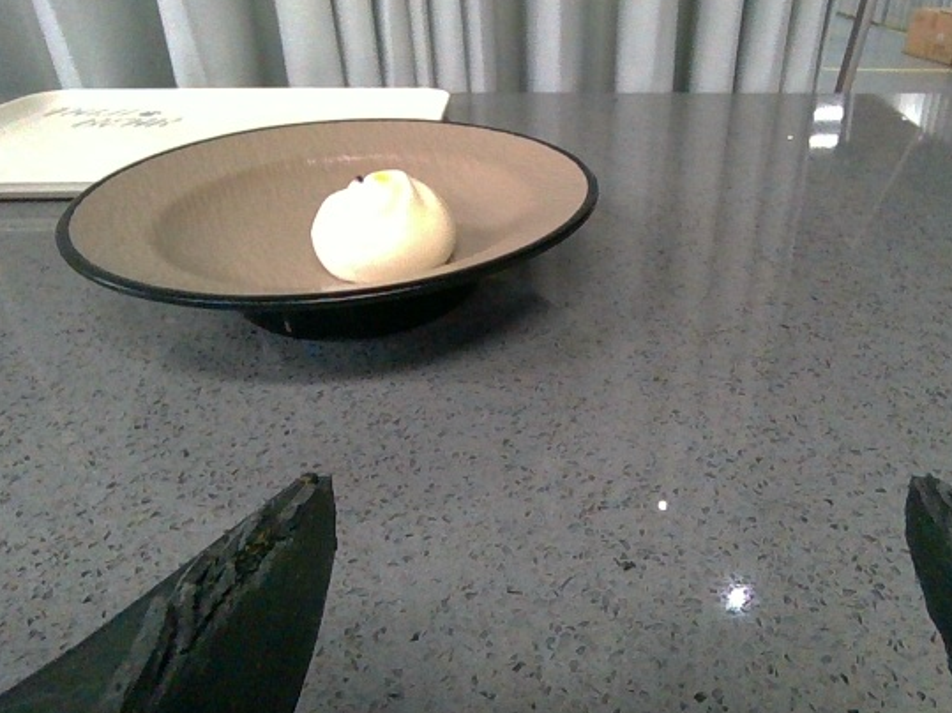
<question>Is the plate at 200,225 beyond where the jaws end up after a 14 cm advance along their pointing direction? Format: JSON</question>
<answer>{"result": true}</answer>
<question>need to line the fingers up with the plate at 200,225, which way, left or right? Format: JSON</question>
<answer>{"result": "left"}</answer>
